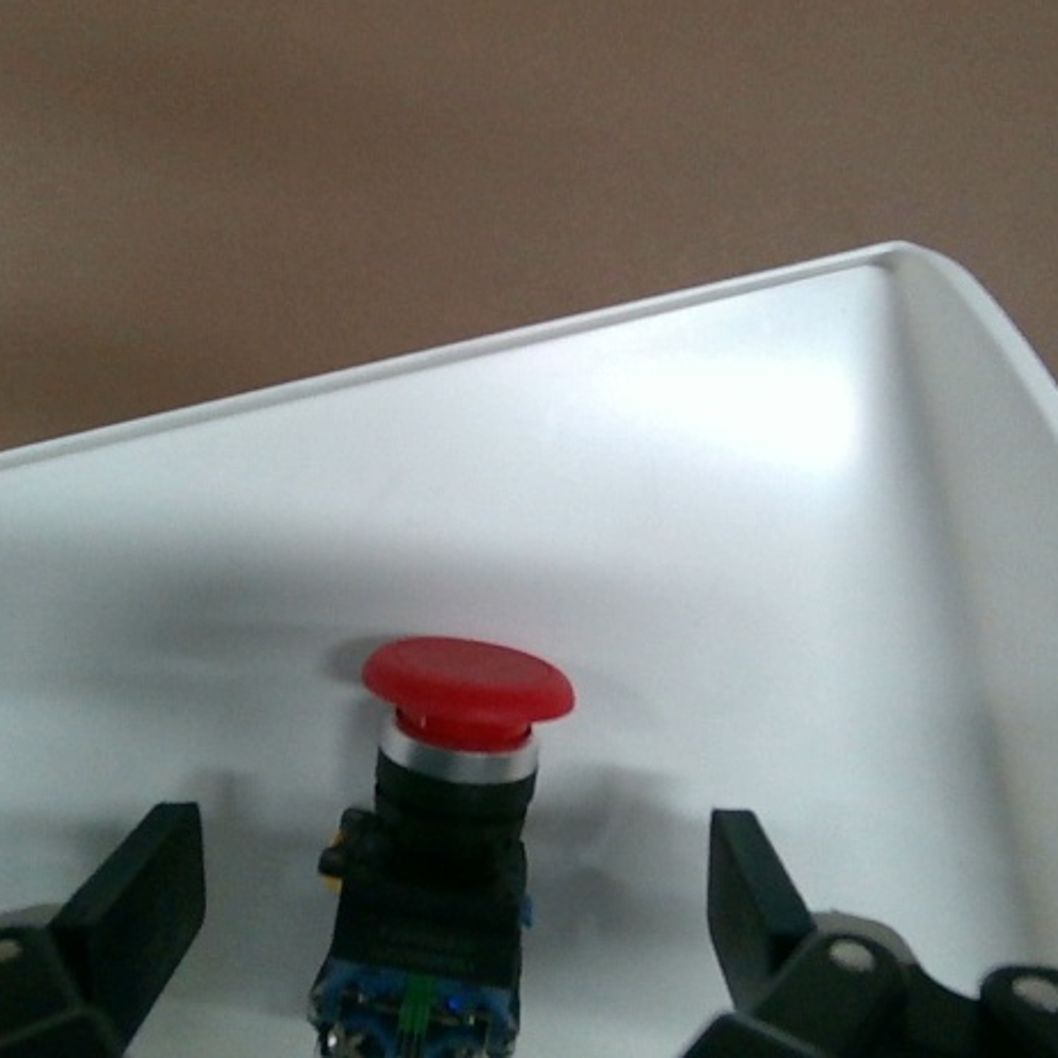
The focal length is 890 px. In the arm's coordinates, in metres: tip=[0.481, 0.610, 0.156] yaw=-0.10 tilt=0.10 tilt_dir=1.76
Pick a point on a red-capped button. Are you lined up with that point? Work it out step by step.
Red-capped button: at (463, 738)
Spot straight below the gripper: (464, 834)
Offset right in the image ≈ 0.000 m
Offset up in the image ≈ 0.018 m
Image right, in the arm's axes = (cos(yaw), sin(yaw)) = (cos(-0.10), sin(-0.10)) = (0.995, -0.100)
Image up, in the arm's axes = (-sin(yaw), cos(yaw)) = (0.100, 0.995)
Move = offset right × image right + offset up × image up = 0.000 × (0.995, -0.100) + 0.018 × (0.100, 0.995) = (0.002, 0.018) m
Target = tip + move = (0.481, 0.610) + (0.002, 0.018) = (0.483, 0.628) m
Length of the move = √(0.002² + 0.018²) = 0.018 m
Lined up (within 0.02 m)? 0.018 < 0.02, so yes
